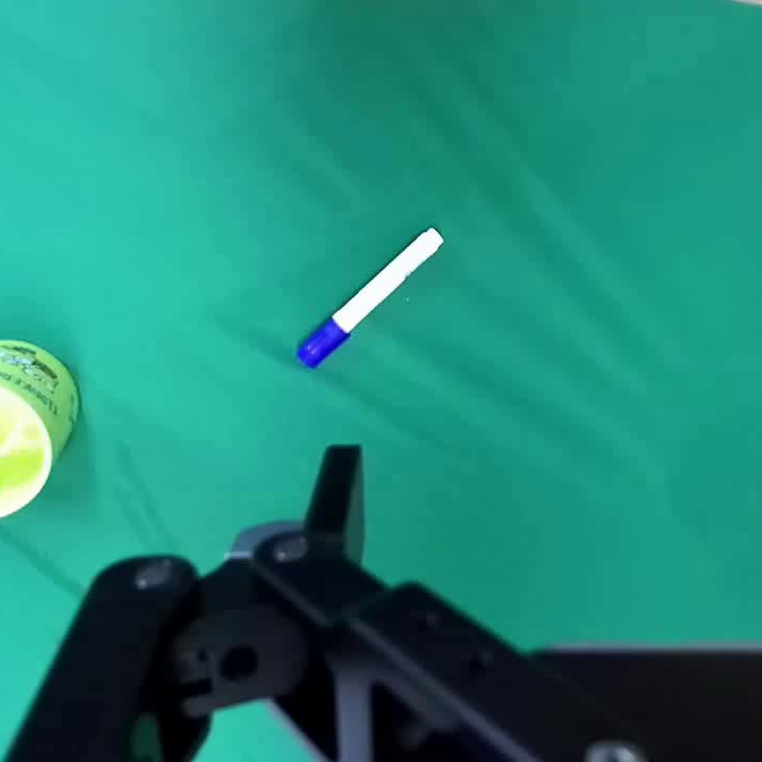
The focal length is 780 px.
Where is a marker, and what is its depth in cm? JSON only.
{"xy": [321, 345], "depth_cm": 55.0}
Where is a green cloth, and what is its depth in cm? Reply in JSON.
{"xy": [113, 181], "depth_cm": 49.9}
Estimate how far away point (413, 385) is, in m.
0.59
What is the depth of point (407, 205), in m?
0.55
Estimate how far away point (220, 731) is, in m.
0.63
